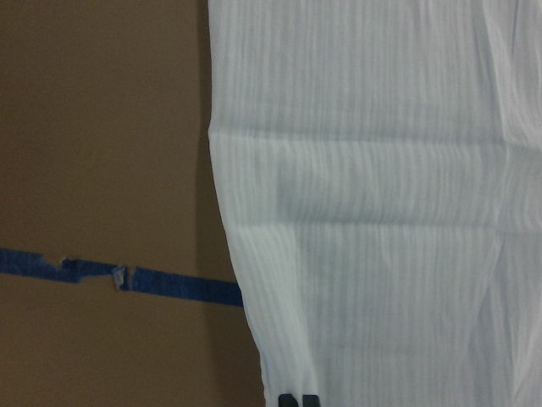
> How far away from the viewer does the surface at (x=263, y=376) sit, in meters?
0.161 meters.
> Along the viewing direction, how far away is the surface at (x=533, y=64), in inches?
8.4 inches.
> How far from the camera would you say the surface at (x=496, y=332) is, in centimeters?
19.9 centimeters.
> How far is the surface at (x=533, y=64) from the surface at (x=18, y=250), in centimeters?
27.0 centimeters.
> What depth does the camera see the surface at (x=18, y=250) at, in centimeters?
16.5 centimeters.
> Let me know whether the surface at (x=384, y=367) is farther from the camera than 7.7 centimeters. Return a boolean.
True
